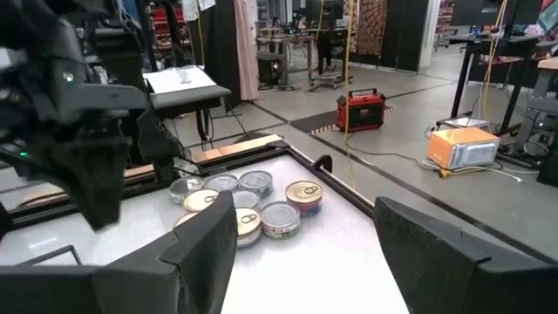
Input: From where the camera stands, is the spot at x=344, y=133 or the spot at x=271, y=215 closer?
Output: the spot at x=271, y=215
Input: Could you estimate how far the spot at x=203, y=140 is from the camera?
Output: around 1.60 m
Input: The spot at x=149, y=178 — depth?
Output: around 0.79 m
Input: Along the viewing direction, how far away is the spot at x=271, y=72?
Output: around 5.13 m
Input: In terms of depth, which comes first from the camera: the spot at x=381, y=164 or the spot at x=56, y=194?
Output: the spot at x=56, y=194
